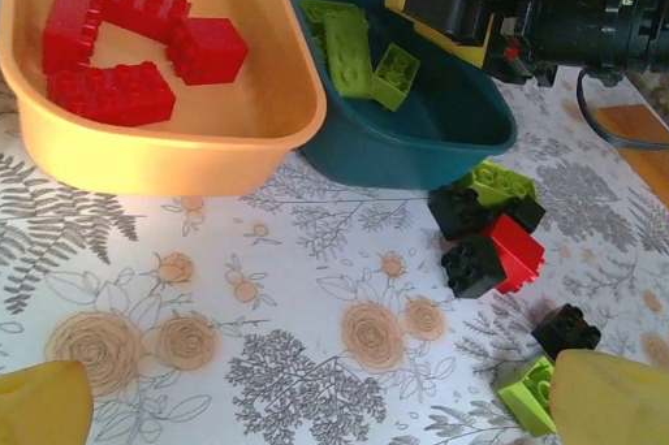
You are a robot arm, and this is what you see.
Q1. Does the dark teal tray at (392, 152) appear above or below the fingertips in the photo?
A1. above

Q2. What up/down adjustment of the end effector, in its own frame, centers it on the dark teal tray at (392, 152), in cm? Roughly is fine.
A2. down by 4cm

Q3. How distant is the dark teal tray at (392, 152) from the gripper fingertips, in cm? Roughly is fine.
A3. about 23cm

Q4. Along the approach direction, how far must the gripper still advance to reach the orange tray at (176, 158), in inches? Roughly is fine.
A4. about 6in

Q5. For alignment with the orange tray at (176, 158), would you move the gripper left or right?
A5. left

